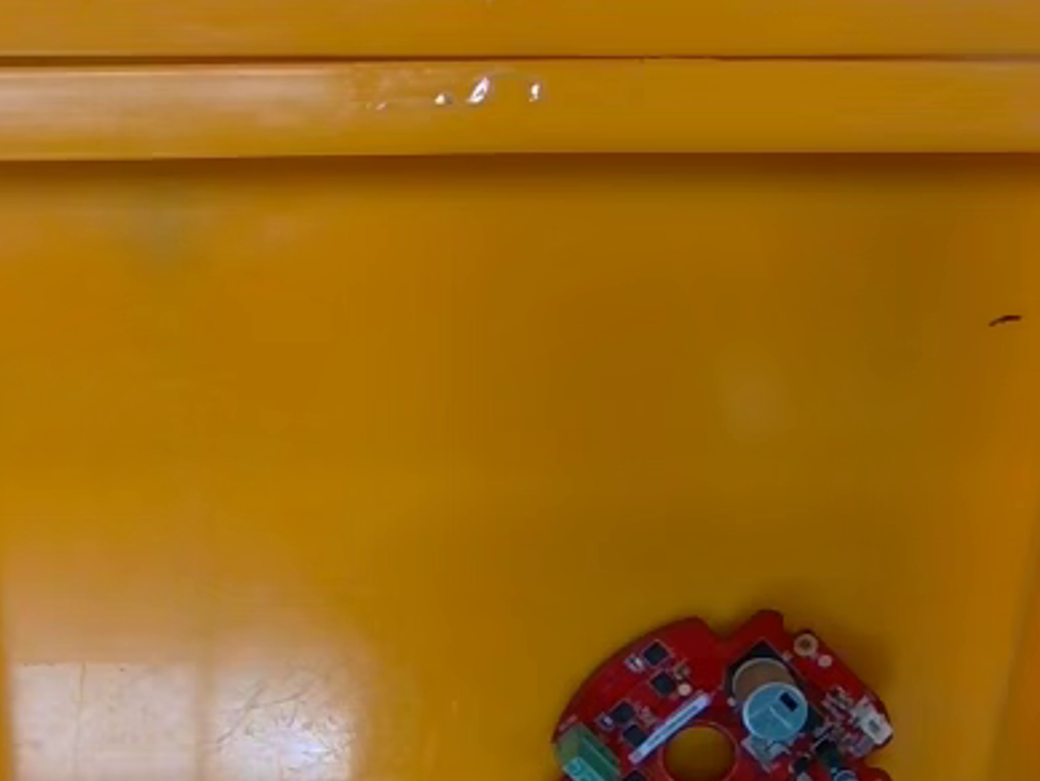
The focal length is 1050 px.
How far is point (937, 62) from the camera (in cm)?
17.4
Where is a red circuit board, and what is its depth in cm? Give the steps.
Pixel: (792, 742)
Endpoints: (561, 718), (883, 770)
Apparent size = √((883 - 561)² + (770 - 718)²) = 326 px
True size ≈ 8.8 cm
Depth = focal length · true size / apparent size = 1050 · 8.8 / 326 = 28.3 cm
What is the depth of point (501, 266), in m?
0.25
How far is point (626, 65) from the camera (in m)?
0.17
